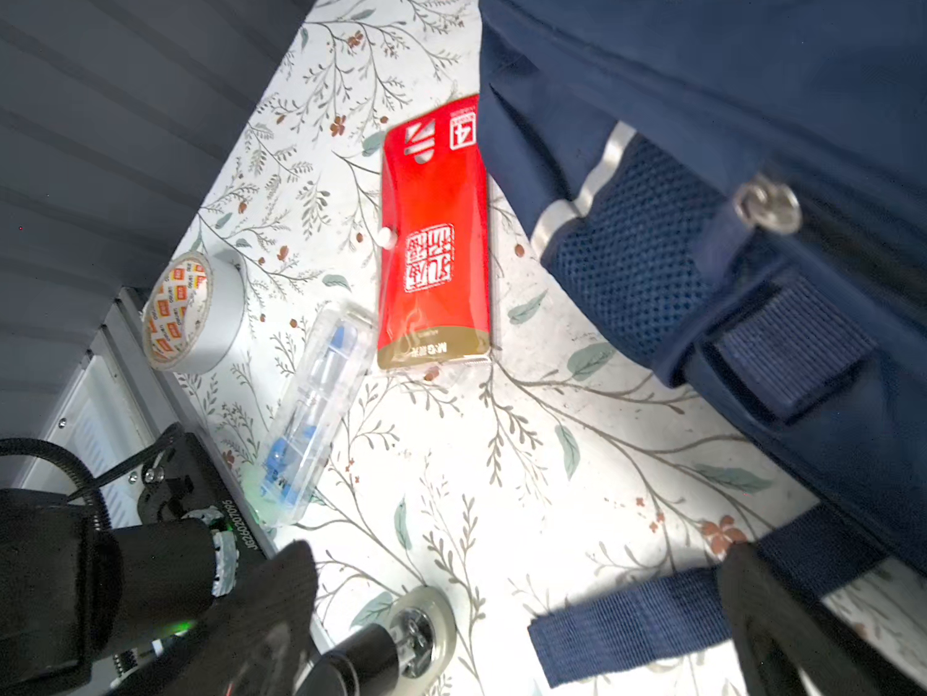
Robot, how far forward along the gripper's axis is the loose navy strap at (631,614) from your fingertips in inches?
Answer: Approximately 1.5 inches.
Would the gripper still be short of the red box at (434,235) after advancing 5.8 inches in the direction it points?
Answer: Yep.
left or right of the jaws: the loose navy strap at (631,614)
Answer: Right.
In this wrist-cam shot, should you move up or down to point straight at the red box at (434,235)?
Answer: Up.
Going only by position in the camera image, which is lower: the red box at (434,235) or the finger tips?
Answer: The finger tips.
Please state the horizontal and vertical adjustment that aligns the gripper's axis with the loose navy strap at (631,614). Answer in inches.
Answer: Right: 1.8 inches; down: 3.3 inches.
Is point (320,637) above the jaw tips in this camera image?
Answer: Nope.
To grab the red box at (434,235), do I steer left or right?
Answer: Left.
